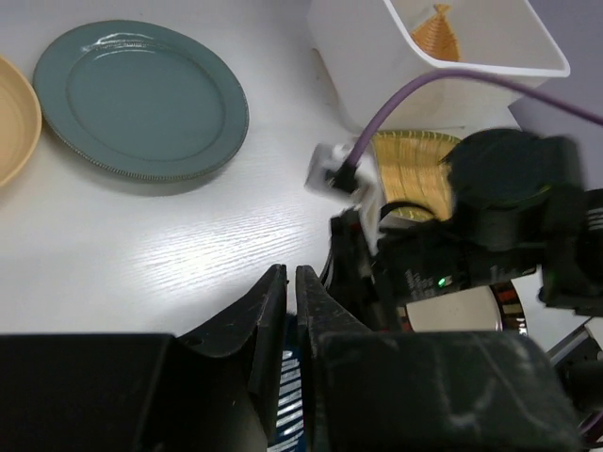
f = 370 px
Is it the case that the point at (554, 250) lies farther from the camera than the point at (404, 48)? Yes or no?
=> no
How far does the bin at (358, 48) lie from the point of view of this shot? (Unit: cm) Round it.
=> The distance between the camera and the bin at (358, 48) comes out to 46 centimeters.
